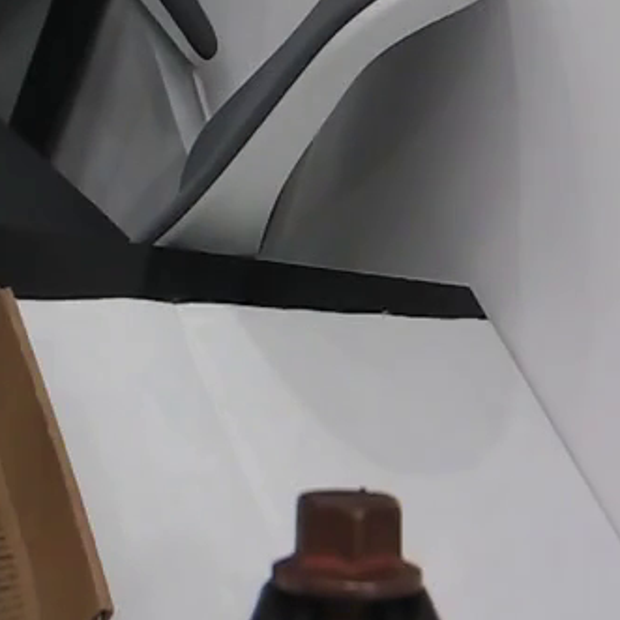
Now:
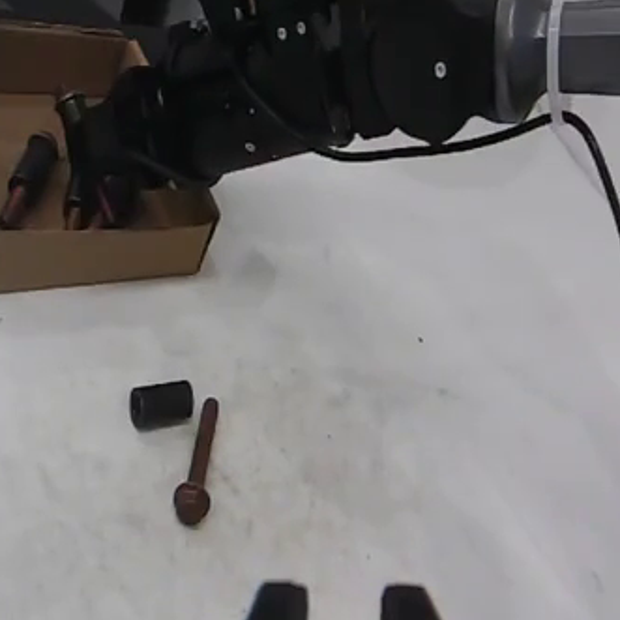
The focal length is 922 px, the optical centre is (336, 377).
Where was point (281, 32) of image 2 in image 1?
moved
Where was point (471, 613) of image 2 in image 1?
out of view
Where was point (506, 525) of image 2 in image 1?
out of view
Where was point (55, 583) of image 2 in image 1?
out of view
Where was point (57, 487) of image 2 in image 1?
out of view
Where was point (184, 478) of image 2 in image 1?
out of view
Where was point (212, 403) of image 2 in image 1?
out of view
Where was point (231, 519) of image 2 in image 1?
out of view
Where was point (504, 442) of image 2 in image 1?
out of view
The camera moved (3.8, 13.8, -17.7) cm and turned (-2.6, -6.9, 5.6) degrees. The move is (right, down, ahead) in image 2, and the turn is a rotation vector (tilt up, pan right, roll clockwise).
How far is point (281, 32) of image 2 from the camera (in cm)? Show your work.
Same point in image 1: it moved, so can't triangulate
Estimated depth ≈ 37.7 cm
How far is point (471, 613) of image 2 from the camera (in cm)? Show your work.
Same point in image 1: out of view, so can't triangulate
Estimated depth ≈ 44.3 cm
